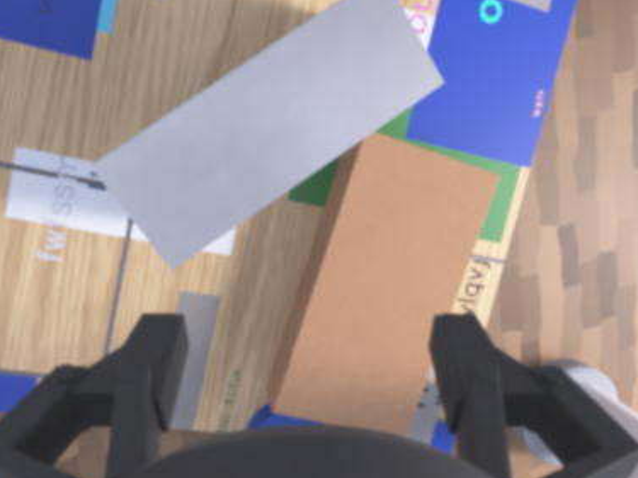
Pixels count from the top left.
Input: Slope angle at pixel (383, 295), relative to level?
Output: 0 degrees.
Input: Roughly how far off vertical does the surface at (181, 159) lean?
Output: 90 degrees.
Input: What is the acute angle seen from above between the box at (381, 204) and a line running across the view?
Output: 72 degrees.
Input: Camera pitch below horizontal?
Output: 72 degrees.
